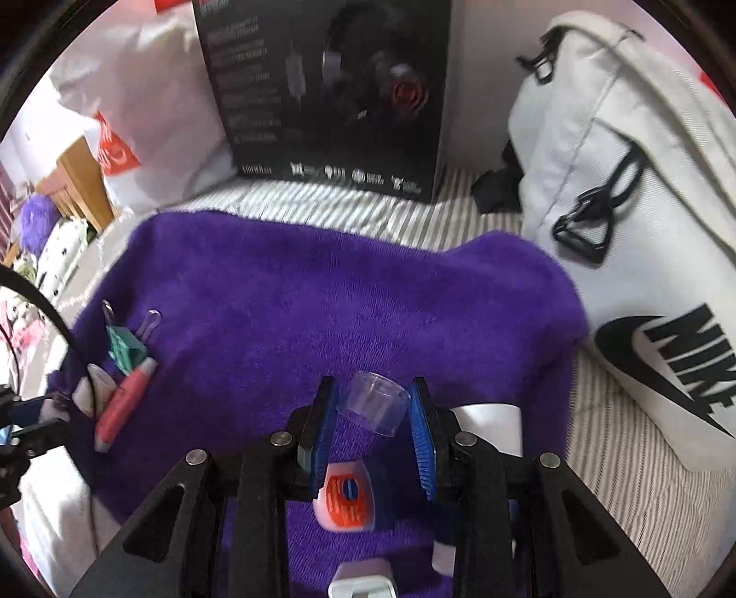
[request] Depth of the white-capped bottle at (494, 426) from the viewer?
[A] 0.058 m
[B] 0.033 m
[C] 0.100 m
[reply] C
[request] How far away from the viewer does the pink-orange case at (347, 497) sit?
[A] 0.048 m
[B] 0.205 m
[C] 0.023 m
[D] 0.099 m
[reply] D
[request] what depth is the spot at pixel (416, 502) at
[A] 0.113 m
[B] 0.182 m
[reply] A
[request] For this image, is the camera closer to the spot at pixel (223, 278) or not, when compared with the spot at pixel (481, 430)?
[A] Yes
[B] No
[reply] B
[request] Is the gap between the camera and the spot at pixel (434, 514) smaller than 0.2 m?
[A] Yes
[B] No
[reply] A
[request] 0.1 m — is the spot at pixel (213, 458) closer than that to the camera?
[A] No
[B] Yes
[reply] B
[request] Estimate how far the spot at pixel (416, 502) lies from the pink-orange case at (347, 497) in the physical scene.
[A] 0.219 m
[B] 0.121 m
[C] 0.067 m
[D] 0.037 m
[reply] D
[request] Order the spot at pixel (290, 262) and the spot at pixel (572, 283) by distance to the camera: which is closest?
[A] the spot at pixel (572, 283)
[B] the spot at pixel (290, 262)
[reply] A
